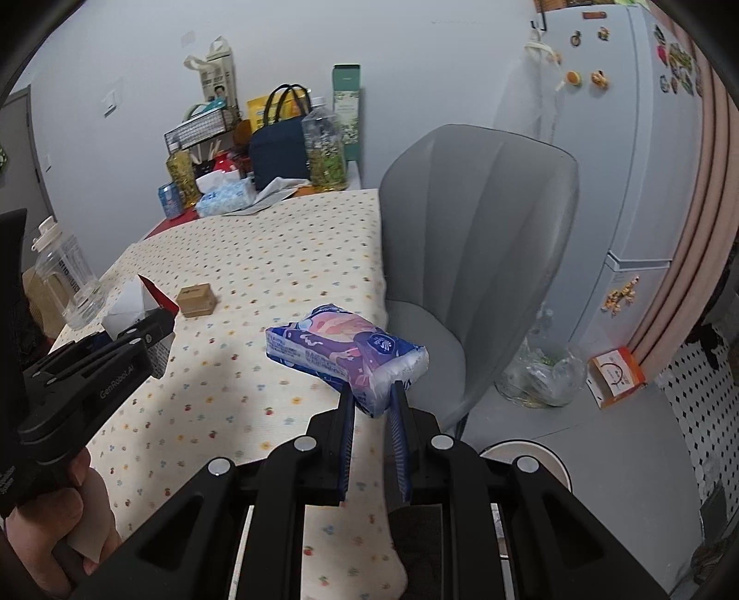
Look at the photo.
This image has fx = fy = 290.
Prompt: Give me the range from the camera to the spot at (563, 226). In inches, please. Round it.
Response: 13

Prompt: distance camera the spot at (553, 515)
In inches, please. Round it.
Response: 2

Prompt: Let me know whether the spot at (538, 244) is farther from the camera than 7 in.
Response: yes

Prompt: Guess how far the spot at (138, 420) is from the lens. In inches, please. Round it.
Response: 8

